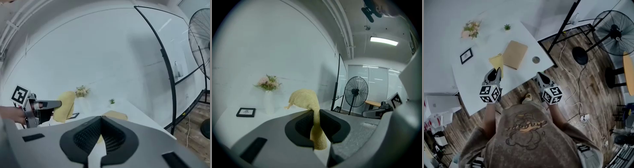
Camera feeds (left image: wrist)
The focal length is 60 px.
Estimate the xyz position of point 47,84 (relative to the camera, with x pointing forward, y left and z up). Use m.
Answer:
(0.742, 0.815, 0.000)

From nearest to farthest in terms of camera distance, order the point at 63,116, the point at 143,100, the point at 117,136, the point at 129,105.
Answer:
the point at 117,136 < the point at 63,116 < the point at 129,105 < the point at 143,100

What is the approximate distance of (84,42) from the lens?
2.413 feet

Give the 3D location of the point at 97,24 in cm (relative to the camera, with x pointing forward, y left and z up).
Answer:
(73.6, 9.7, 87.2)

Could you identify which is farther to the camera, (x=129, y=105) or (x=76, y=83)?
(x=76, y=83)

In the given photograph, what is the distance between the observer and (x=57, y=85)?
738 millimetres

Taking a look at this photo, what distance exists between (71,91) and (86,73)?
18.56 inches

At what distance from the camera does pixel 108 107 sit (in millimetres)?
673

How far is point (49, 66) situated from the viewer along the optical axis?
0.744 m

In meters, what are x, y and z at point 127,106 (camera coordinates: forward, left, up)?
(0.563, -0.206, -0.209)

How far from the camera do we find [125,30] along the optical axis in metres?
0.731

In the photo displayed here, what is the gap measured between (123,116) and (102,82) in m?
0.456

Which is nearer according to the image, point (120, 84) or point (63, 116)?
point (63, 116)

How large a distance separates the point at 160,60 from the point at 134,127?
1.055 metres

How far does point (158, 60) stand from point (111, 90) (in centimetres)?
76.2

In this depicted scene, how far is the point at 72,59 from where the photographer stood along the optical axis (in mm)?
736

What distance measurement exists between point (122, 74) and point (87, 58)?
459 millimetres

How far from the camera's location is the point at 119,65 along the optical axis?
2.387 ft

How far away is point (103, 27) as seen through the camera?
734 mm

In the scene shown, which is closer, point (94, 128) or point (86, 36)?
point (94, 128)

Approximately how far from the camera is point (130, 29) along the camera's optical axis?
730mm

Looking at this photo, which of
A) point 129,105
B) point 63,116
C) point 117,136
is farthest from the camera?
point 129,105

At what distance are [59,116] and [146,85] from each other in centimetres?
86.8
